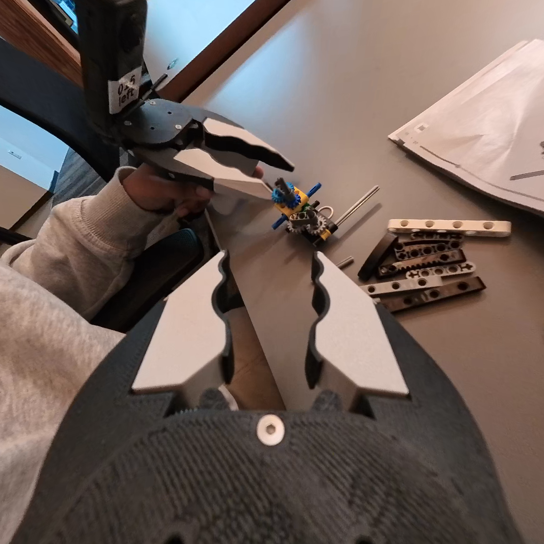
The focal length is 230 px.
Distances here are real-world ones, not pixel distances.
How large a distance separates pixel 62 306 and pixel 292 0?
2.050 ft

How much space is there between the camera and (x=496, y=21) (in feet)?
0.704

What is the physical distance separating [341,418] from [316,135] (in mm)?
289

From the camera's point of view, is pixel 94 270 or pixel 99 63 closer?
pixel 99 63

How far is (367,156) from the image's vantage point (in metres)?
0.223

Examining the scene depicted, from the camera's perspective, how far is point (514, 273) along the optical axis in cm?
14.1

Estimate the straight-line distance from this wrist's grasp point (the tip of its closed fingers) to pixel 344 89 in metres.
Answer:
0.252

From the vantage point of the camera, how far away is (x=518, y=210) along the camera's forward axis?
15.2cm

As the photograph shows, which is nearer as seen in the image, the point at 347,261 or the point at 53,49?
the point at 347,261

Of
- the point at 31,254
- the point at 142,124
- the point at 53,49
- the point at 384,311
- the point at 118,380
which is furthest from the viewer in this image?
the point at 53,49

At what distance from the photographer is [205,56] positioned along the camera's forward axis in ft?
1.507

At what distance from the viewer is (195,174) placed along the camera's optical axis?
0.198 metres

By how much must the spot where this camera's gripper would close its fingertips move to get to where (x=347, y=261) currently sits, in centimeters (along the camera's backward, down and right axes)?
(-3.4, 0.6, 6.2)

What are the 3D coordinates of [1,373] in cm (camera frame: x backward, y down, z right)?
(-15.5, 6.9, -18.3)

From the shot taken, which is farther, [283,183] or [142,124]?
[142,124]

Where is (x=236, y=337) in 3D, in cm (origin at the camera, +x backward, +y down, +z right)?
(-24.5, 7.1, -3.8)

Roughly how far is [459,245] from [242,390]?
21.1cm

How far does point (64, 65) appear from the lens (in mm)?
1127

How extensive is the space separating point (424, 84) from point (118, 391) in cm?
33.2

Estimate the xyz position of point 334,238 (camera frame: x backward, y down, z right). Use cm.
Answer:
(-20.5, -3.0, 5.6)

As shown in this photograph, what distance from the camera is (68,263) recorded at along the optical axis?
27.0cm

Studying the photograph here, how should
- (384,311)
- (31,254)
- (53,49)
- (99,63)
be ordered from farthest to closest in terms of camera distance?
1. (53,49)
2. (31,254)
3. (99,63)
4. (384,311)

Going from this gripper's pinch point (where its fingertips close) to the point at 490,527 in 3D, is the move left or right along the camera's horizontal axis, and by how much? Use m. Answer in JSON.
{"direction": "right", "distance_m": 0.039}

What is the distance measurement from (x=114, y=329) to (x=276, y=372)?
242 mm

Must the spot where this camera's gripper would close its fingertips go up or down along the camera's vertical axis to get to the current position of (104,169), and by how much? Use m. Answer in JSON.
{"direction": "up", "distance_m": 0.333}

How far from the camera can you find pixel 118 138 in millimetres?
202

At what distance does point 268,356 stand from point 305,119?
279 mm
